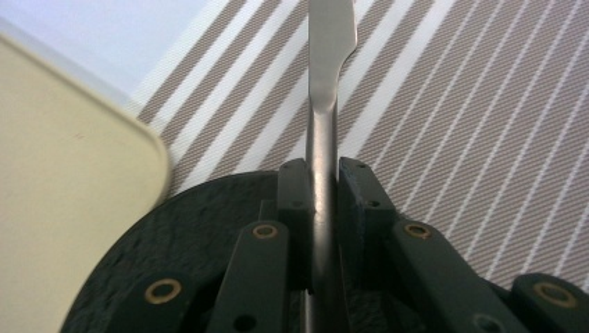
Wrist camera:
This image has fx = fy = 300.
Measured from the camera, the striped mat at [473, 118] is 17.4 centimeters away.
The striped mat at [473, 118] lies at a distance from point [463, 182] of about 3.9 centimeters.
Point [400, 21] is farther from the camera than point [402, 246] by 12.9 centimeters.
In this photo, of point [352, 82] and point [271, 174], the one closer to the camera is point [271, 174].
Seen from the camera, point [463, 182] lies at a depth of 16.6 centimeters.
